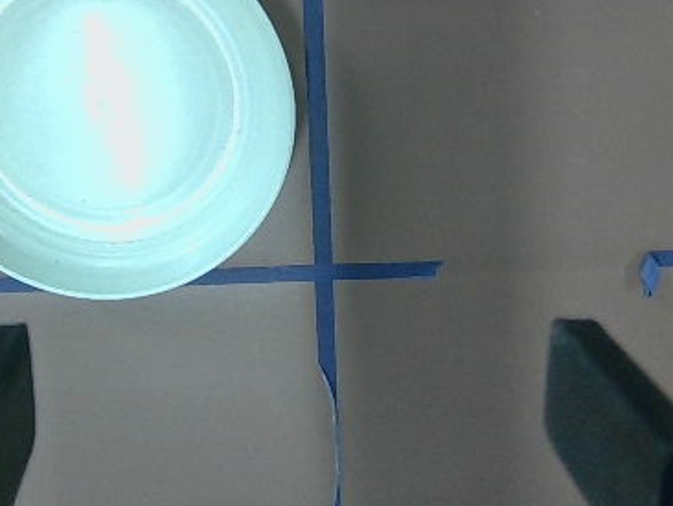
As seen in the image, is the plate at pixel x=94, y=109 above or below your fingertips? Above.
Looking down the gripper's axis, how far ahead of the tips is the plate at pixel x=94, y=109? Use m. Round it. 0.28 m.
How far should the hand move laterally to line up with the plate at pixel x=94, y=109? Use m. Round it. 0.08 m left.
